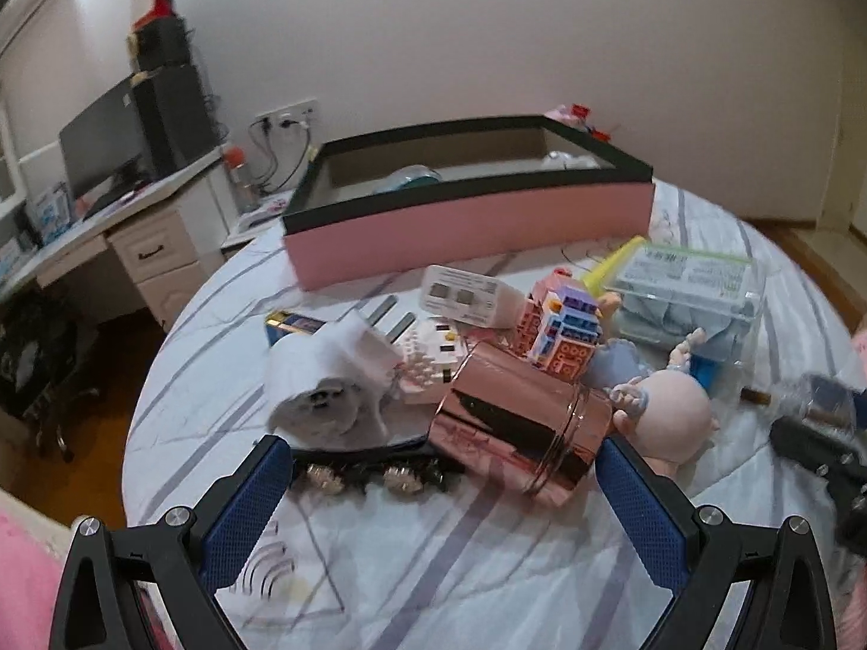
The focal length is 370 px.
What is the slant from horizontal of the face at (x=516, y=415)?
Roughly 28 degrees
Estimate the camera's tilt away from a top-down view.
Roughly 50 degrees
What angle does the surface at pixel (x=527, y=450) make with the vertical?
Roughly 41 degrees
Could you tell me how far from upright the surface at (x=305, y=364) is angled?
Roughly 84 degrees
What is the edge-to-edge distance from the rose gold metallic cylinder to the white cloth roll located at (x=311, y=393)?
Roughly 34 mm
